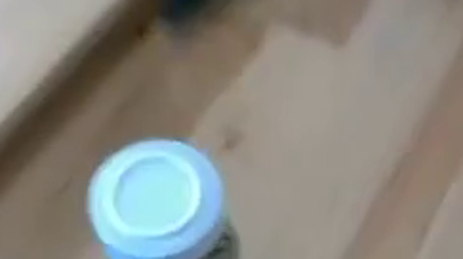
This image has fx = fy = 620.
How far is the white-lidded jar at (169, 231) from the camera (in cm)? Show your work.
Actual size ≈ 4.1 cm
Edges: (106, 248), (227, 216)
Size in pixels = √((227 - 106)² + (248 - 216)²) = 125 px
Distance from the camera = focal length × actual size / size in pixels = 620 × 4.1 / 125 = 20.3 cm
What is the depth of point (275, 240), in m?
0.306
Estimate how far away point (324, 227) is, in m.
0.307
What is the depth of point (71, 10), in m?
0.338
